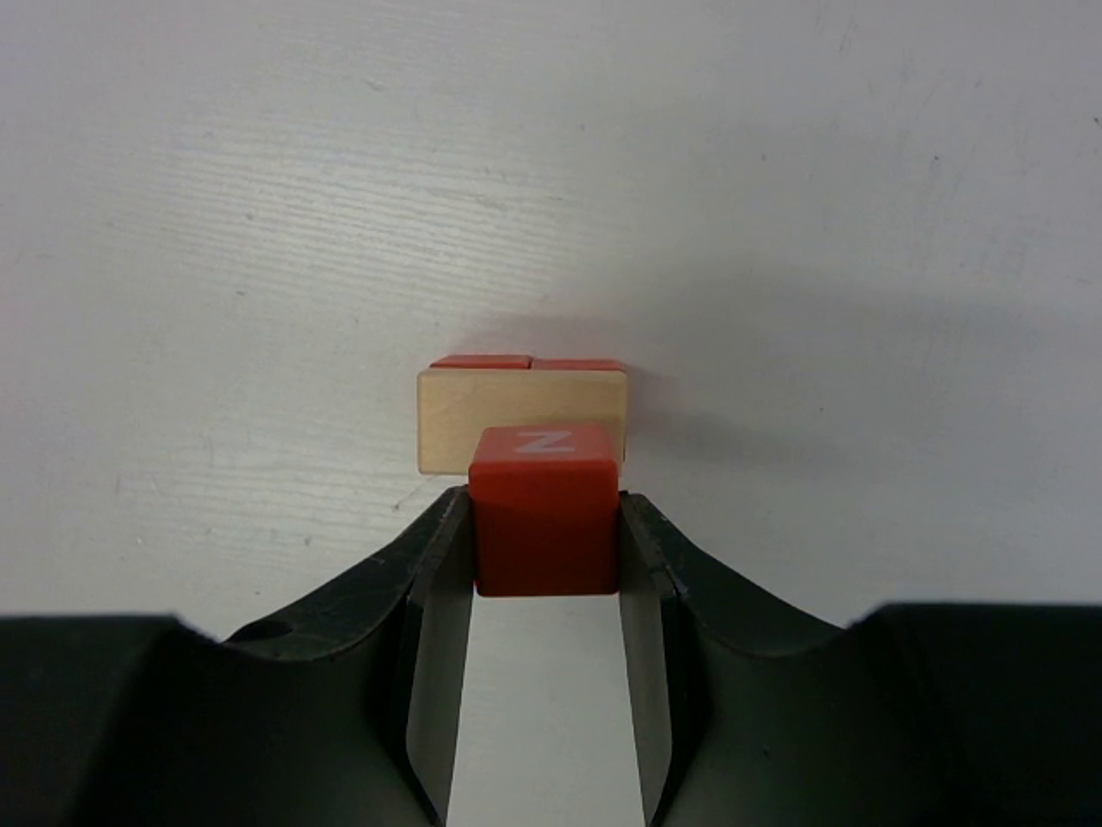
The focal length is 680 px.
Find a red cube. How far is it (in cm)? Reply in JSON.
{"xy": [544, 481], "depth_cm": 13.3}
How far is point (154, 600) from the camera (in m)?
0.248
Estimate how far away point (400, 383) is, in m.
0.232
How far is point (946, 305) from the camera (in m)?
0.223
